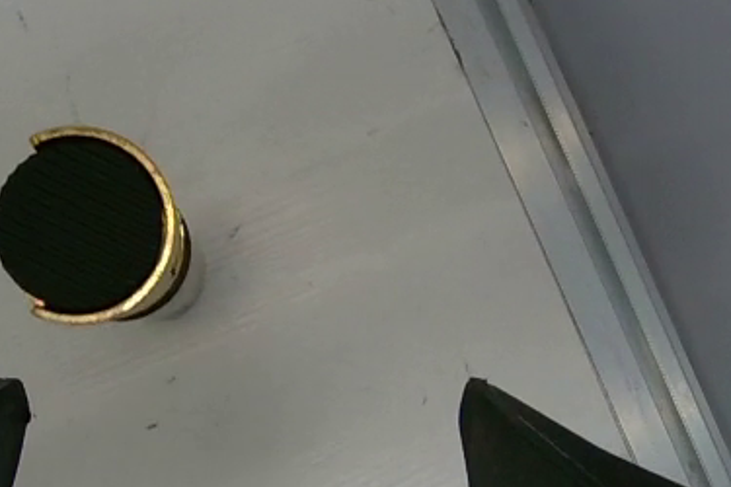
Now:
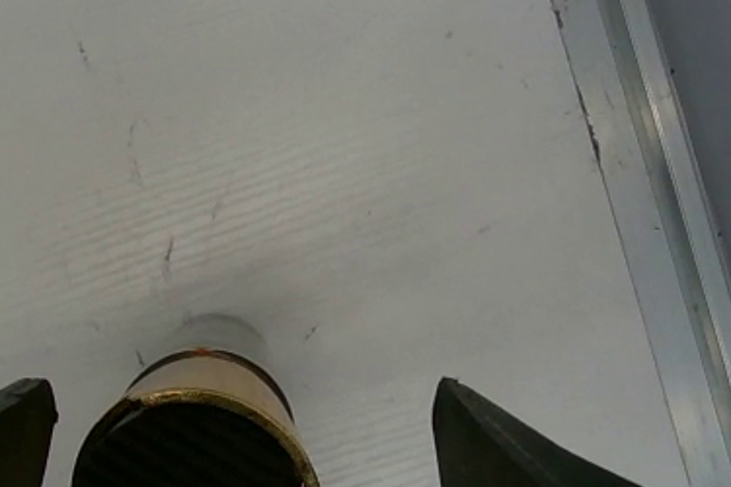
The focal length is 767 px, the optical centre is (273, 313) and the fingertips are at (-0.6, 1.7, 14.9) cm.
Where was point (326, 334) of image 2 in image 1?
[248, 232]
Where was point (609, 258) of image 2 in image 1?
[483, 149]
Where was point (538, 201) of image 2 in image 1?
[416, 105]
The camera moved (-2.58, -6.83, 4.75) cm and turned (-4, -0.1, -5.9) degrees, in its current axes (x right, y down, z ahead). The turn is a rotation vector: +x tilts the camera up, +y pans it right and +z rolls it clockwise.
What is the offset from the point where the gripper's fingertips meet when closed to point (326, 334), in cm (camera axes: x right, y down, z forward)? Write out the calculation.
Same point in image 1: (248, 232)
Lens distortion: small
Without the rotation = (248, 232) rotated by (4, 0.1, 5.9) degrees = (260, 175)
Shift in y = 175 - 334 = -159 px
Pixels from centre = 175 - 313 = -138 px
Depth = (focal length * move down - pixels from centre * move ahead) / shift = (767 * (-6.83) - (-138) * 4.75) / (-159) = (-5238.61 - (-655.5)) / (-159) = -4583.11 / (-159) = 28.8 cm
Right of the camera = (x - centre x) * depth / focal length = (326 - 273) * 28.8 / 767 = 2.0 cm
Down from the camera = (y - centre y) * depth / focal length = (334 - 313) * 28.8 / 767 = 0.8 cm
Offset = (right, down, depth) - fingertips = (2.0, 0.8, 28.8) - (-0.6, 1.7, 14.9) = (2.6, -0.9, 13.9) cm
Between the fingers? no
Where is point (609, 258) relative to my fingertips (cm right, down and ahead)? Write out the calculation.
Same point in image 1: (483, 149)
Lens distortion: small
Without the rotation = (483, 149) rotated by (4, 0.1, 5.9) degrees = (507, 115)
Shift in y = 115 - 258 = -143 px
Pixels from centre = 115 - 313 = -198 px
Depth = (focal length * move down - pixels from centre * move ahead) / shift = (767 * (-6.83) - (-198) * 4.75) / (-143) = (-5238.61 - (-940.5)) / (-143) = -4298.11 / (-143) = 30.1 cm
Right of the camera = (x - centre x) * depth / focal length = (609 - 273) * 30.1 / 767 = 13.2 cm
Down from the camera = (y - centre y) * depth / focal length = (258 - 313) * 30.1 / 767 = -2.2 cm
Offset = (right, down, depth) - fingertips = (13.2, -2.2, 30.1) - (-0.6, 1.7, 14.9) = (13.8, -3.9, 15.2) cm
Between the fingers? no
